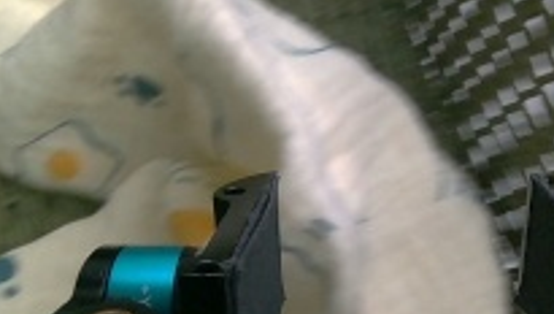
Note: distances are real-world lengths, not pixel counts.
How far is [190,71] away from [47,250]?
6.5cm

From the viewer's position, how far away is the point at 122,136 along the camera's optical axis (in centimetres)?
17.9

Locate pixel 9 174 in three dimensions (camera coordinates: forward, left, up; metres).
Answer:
(0.194, 0.083, -0.006)

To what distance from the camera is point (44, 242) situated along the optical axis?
0.566 feet

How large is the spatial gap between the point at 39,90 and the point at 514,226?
16.1 cm

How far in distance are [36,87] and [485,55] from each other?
14.4 centimetres

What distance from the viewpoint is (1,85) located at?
18.5cm

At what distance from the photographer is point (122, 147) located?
0.592 feet

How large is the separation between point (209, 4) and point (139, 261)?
86mm

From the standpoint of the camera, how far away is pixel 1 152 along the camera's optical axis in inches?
7.52

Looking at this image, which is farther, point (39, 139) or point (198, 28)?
point (39, 139)

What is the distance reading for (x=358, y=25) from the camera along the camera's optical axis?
0.794 feet

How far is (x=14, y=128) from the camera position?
0.187m

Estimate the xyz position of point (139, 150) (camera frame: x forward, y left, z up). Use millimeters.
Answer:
(178, 40, 2)

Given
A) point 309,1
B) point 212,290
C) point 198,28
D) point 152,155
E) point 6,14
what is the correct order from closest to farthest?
point 212,290, point 198,28, point 152,155, point 6,14, point 309,1

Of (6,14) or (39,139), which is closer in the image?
(39,139)

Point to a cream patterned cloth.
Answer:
(314, 204)

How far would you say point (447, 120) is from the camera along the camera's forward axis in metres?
0.228
